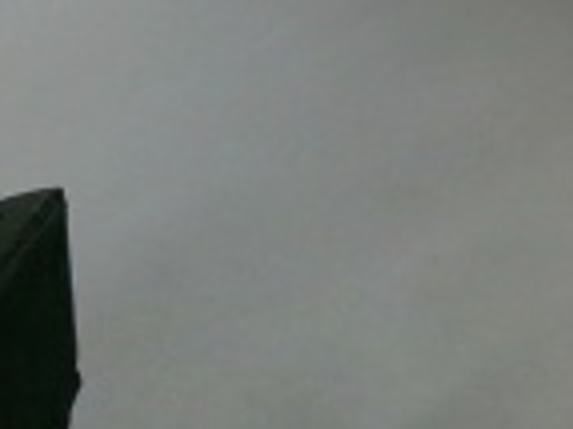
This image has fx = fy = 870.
Give me the depth of the spot at <406, 170>. Report lengths in cm. Just the number.

18.8

Which lies at the greater depth: the spot at <142, 310> or the spot at <554, 74>?

spot at <554, 74>

I want to know how far the spot at <342, 242> is from the camera. Report lengths in cm. Just the number.

17.9

The spot at <218, 170> is how far from the spot at <142, 310> (cm)? Just the number.

3.7

